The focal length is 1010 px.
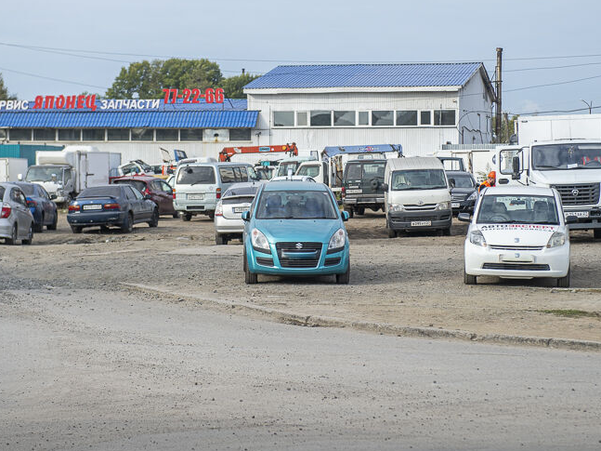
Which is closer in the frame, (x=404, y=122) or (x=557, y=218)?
(x=557, y=218)

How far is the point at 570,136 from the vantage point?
26694 mm

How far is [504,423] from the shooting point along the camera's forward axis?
7.41 m

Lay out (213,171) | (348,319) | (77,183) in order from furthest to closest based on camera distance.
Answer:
(77,183) > (213,171) > (348,319)

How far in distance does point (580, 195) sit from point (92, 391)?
18.8m

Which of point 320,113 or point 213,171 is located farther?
point 320,113

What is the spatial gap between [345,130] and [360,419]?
58126 mm

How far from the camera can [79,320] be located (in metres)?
13.4

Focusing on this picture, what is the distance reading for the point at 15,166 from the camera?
52.2m

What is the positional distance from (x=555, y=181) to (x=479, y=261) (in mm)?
9149

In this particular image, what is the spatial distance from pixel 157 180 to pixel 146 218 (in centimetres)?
928

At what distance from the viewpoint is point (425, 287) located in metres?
17.1

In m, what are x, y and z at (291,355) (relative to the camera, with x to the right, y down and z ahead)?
(-0.10, 1.36, 10.58)

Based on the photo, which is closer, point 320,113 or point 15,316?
point 15,316

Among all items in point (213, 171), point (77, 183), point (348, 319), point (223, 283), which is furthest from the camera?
point (77, 183)

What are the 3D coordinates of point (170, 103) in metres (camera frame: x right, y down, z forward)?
(-9.07, -8.49, 70.19)

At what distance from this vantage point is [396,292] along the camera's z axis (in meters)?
16.5

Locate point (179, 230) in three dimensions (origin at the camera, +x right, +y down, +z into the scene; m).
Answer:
(-4.07, 0.15, 34.00)

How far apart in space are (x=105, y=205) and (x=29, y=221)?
12.7ft

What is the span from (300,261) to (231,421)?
32.3 feet

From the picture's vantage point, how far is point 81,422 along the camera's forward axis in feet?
24.9

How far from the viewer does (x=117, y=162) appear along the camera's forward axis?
54068mm

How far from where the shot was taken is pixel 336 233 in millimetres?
17624
